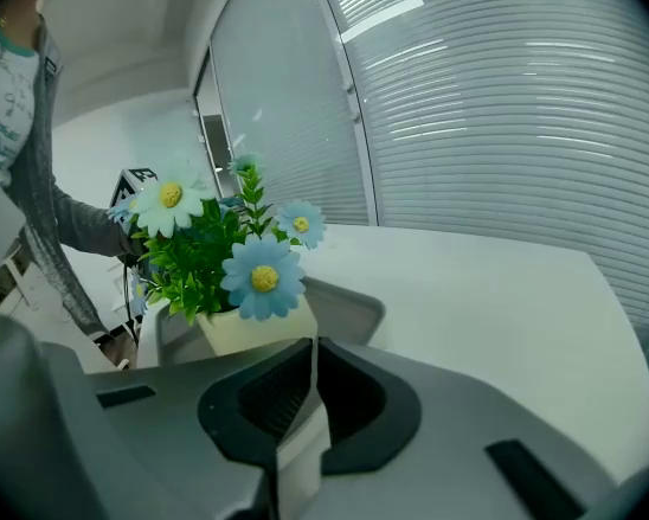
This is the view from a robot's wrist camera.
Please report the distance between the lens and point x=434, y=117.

34.3 cm

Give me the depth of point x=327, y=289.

25.8 cm

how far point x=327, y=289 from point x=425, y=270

16.0 cm

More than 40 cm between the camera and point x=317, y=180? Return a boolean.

true

